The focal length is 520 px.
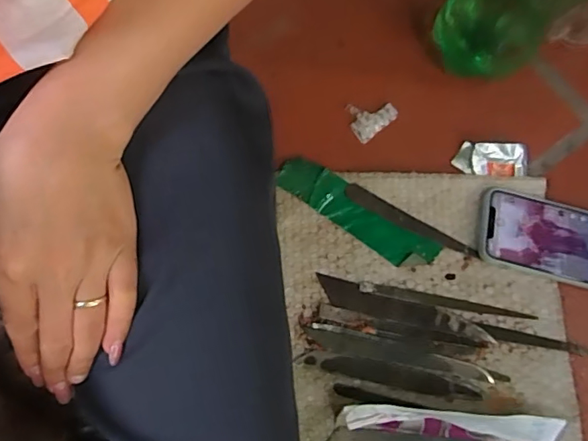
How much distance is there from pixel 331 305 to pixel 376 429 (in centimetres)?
11.4

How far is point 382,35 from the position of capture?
0.599 metres

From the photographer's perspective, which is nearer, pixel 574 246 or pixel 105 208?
pixel 105 208

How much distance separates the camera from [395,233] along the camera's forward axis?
52.0 cm

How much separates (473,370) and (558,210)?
0.183 metres

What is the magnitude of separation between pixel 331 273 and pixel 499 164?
209mm

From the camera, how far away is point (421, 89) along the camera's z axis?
0.588 m

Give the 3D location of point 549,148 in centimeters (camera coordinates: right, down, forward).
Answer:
(26.5, -7.5, 58.5)

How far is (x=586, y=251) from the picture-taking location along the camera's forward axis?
54.2 centimetres

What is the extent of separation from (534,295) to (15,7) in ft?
1.626

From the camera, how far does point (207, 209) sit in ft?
0.904

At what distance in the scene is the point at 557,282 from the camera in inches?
20.93

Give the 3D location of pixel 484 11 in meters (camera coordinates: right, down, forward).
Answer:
(0.193, -0.215, 0.567)

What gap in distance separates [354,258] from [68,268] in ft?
1.036

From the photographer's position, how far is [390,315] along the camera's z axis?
1.615 feet

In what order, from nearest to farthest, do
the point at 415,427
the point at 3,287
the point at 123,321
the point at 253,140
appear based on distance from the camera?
1. the point at 3,287
2. the point at 123,321
3. the point at 253,140
4. the point at 415,427

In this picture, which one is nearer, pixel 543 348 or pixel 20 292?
pixel 20 292

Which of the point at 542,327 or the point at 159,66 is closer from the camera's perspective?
the point at 159,66

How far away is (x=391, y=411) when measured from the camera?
0.441 metres

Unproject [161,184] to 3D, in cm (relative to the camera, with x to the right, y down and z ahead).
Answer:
(-7.3, -1.9, 27.4)

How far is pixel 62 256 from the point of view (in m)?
0.239

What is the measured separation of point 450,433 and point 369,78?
0.361m

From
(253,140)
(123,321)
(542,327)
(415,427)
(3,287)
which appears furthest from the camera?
(542,327)
